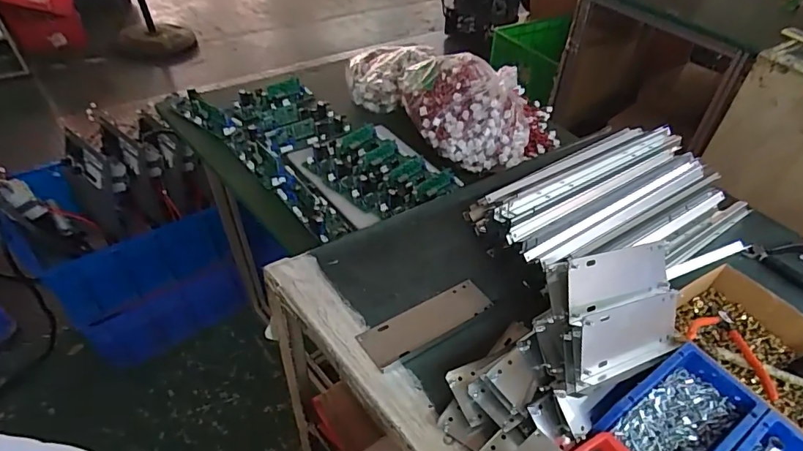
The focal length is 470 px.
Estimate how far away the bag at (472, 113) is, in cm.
92.8
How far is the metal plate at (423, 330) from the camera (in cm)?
59.6
